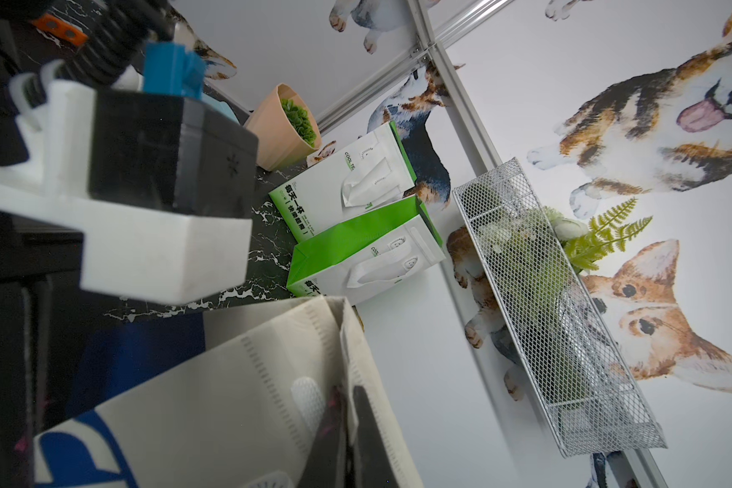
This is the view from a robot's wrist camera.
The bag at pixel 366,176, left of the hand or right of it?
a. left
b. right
b
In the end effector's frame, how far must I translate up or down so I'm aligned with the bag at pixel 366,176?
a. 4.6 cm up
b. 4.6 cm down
b
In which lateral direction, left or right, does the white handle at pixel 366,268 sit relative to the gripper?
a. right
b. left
a
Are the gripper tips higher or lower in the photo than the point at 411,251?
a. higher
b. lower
b
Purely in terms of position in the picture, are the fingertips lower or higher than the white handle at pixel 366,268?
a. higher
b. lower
b
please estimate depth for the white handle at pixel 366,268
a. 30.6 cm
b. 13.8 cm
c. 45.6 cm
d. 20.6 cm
c
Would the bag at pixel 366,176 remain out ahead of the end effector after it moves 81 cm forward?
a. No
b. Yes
a
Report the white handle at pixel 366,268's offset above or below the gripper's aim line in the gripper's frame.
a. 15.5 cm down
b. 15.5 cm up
a
